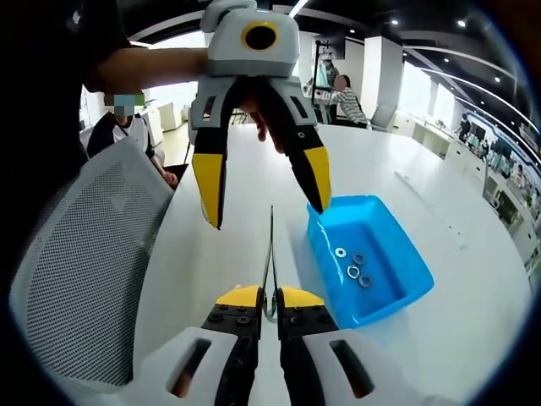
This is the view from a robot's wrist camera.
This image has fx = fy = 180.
Question: How much is the distance from the point at (328, 212) to the point at (172, 326)? Use inches.
Answer: approx 9.9 inches

Question: How much is the distance from the point at (380, 176) to the point at (221, 173)? Use inches.
Answer: approx 17.1 inches

Question: How much is the distance from the point at (185, 105) to the point at (203, 79)? Use inches.
Answer: approx 181.5 inches

Question: Need the farther of the point at (185, 105) and the point at (203, 79) from the camera.
Answer: the point at (185, 105)

Question: Along the viewing direction, how far away is the point at (328, 212)? Use inches.
Answer: About 9.6 inches.

Question: The point at (380, 176) is how far from the camera? Use inches.
Answer: 15.7 inches from the camera.

Question: Do you think the point at (221, 173) or the point at (148, 96) is closer to the camera?
Answer: The point at (221, 173) is closer.

Question: So how far away from us is the point at (172, 326) in this picture? Use inches.
Answer: Depth: 5.6 inches.

